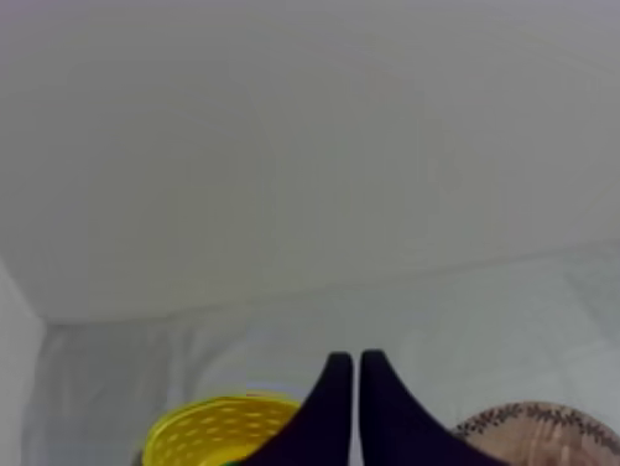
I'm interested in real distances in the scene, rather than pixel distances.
Measured point to point, the spot at [368, 172] and the spot at [555, 198] are 10.6in apart.
Seen from the camera, the spot at [212, 43] lies at a depth of 17.7in.
The spot at [189, 357] lies at a distance from the spot at [32, 203] of about 11.2in.
